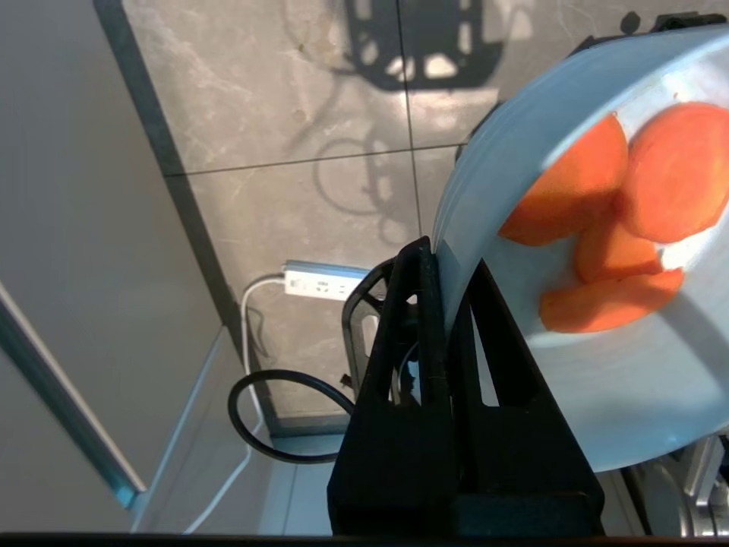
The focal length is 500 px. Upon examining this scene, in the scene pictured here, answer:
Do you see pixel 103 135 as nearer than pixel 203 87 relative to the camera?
Yes

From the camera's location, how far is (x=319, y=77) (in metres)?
0.72

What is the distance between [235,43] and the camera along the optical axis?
0.70 m

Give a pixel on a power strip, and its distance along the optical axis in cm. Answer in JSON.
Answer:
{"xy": [322, 277], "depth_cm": 88.4}

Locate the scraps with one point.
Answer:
[623,212]

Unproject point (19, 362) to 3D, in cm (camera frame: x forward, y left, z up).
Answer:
(44.8, 30.3, -7.9)

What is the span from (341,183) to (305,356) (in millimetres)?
402

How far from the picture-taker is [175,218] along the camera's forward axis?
0.74 m

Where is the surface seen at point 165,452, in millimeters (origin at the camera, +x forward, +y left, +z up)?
(649, 258, -232)

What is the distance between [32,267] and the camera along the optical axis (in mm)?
469

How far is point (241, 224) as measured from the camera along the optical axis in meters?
0.87

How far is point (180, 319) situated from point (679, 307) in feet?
2.18

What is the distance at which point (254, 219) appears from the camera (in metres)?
0.86

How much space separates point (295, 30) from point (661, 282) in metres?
0.64

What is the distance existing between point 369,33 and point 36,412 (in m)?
0.59

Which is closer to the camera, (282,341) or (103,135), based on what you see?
(103,135)

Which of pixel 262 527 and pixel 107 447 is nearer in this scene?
pixel 107 447

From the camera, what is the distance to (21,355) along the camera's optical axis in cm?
45.2

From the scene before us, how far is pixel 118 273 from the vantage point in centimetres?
59.6
